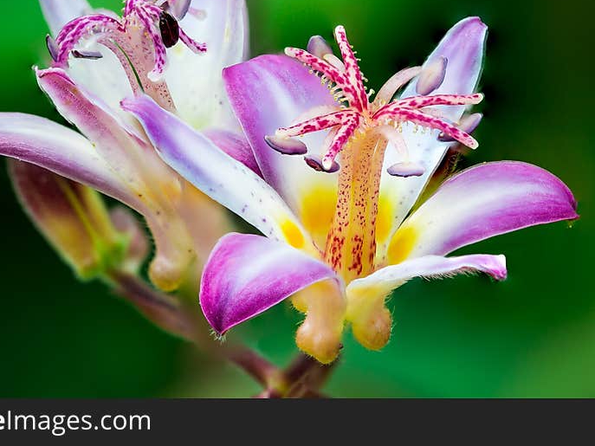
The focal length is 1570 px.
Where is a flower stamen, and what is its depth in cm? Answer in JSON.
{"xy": [135, 13], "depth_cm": 13.4}
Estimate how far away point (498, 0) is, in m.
0.193
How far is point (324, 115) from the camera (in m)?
0.127
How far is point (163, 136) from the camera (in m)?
0.120
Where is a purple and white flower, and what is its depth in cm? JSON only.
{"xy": [349, 187], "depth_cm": 12.7}
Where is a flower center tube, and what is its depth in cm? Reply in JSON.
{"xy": [357, 207], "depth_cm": 12.7}
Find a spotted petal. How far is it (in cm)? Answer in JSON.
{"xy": [427, 143], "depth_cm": 13.3}
